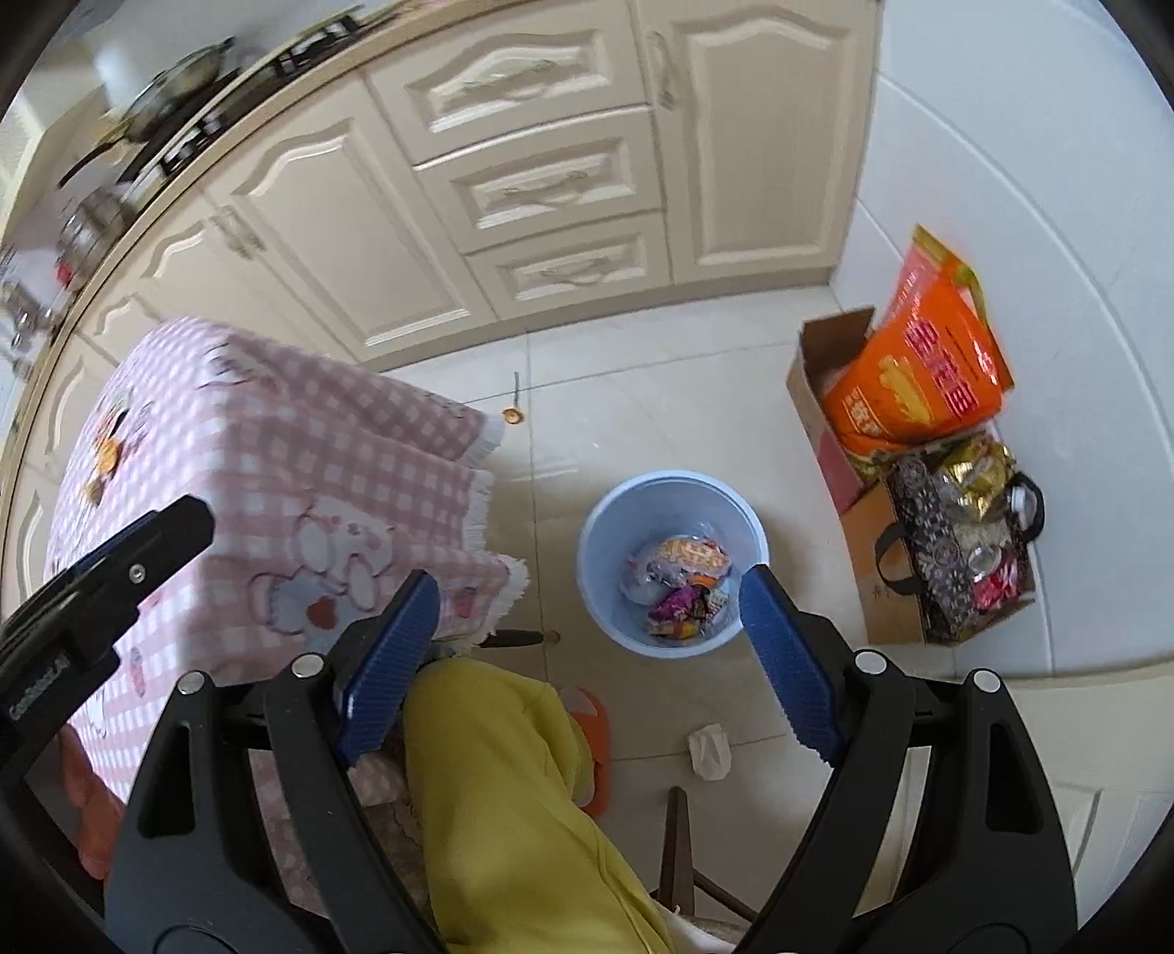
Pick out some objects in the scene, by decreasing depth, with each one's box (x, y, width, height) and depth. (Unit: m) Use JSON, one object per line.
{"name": "cardboard box", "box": [787, 309, 244, 336], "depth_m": 0.768}
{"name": "orange slipper", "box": [564, 688, 47, 131], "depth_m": 0.671}
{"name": "blue plastic bucket", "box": [577, 470, 192, 188], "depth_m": 0.665}
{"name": "crumpled white tissue", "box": [688, 724, 44, 57], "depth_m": 0.609}
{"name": "orange food bag", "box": [823, 227, 189, 244], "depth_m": 0.532}
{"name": "black patterned bag", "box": [875, 452, 169, 192], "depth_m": 0.436}
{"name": "pink checkered tablecloth", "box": [47, 318, 481, 588], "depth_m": 0.262}

